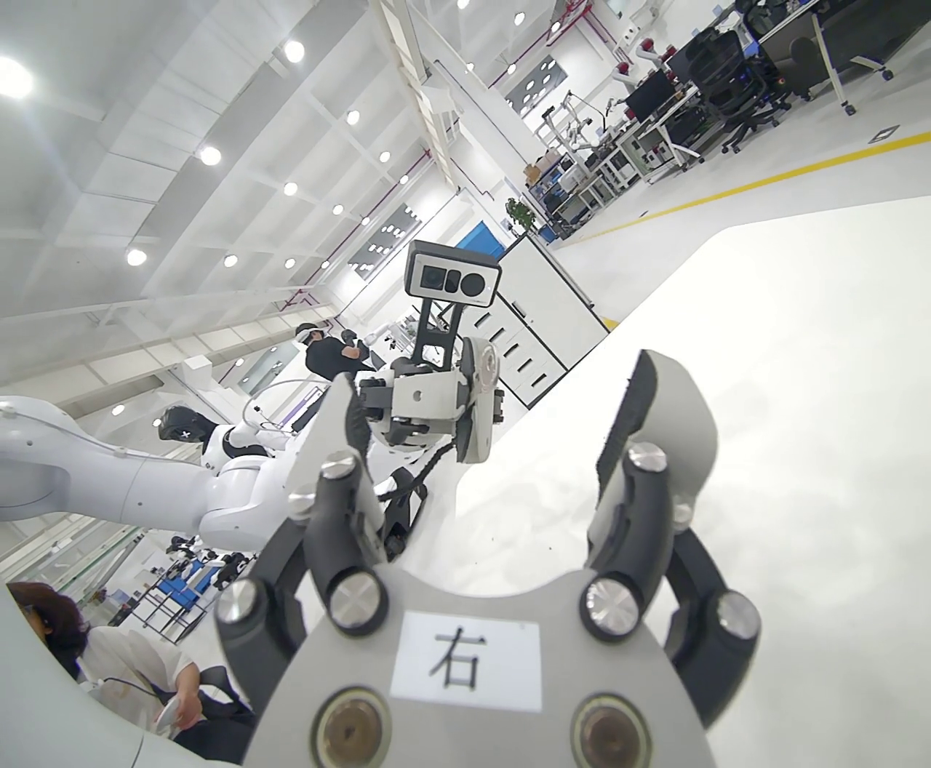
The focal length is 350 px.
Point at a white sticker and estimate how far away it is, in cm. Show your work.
Pixel: (451, 660)
Endpoints: (397, 654), (541, 668)
Span in pixels = sqrt((541 - 397)**2 + (668 - 654)**2) = 145 px
True span ~ 2.1 cm
Depth = focal length * true span / span in pixels = 350 * 2.1 / 145 = 5.1 cm
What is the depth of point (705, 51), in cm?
300.2
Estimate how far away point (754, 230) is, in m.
0.438
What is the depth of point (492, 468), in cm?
54.1
